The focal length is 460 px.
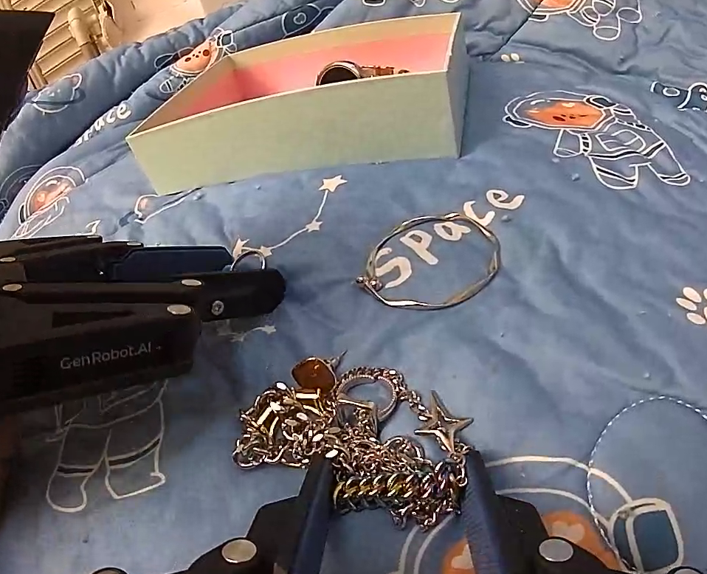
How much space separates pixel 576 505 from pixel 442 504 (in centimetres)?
3.5

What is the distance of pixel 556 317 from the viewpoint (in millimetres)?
137

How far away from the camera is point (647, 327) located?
0.125 metres

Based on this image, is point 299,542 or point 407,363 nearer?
point 299,542

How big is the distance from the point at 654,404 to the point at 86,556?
0.598ft

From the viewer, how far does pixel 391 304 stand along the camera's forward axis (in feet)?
0.521

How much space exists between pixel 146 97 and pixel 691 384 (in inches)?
18.37

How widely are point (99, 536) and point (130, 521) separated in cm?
1.4

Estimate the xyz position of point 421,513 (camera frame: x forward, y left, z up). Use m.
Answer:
(0.103, -0.017, -0.057)

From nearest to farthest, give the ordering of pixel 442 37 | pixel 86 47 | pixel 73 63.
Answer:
pixel 442 37 → pixel 86 47 → pixel 73 63

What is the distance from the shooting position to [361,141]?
22.6 centimetres

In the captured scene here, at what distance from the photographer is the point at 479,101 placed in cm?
26.3

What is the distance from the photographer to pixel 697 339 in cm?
11.7

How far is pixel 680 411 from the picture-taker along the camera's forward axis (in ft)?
0.338

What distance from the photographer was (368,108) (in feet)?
0.696

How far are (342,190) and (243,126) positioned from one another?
72mm

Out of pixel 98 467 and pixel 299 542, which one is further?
pixel 98 467

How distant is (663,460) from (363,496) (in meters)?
0.083

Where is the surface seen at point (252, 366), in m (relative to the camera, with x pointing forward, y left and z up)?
(0.153, 0.035, -0.027)

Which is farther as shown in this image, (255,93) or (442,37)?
(255,93)

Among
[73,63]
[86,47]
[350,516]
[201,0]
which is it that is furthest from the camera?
[73,63]

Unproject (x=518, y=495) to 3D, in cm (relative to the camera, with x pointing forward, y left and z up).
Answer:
(10.2, -4.2, -5.3)

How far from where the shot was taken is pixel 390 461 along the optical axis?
0.115m
